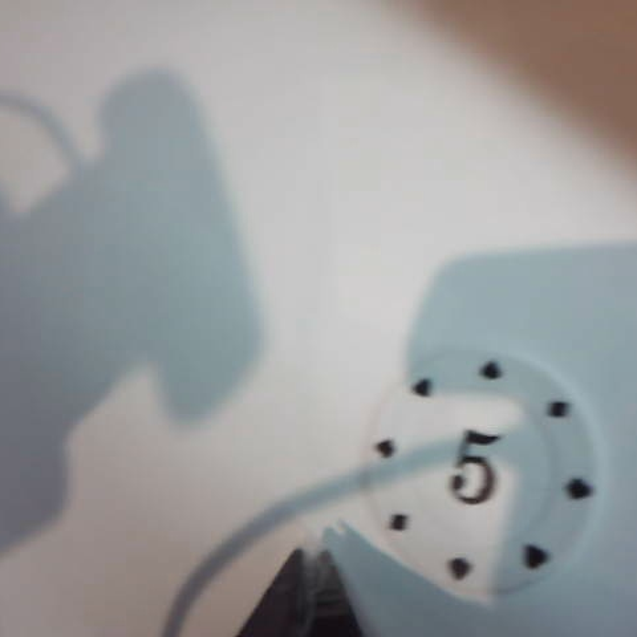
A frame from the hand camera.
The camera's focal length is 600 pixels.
aligned with the white chip at (482,465) within 1 centimeter?
No.
How far forward along the approach axis does the white chip at (482,465) sit relative to the gripper's fingertips?
1.3 centimeters.
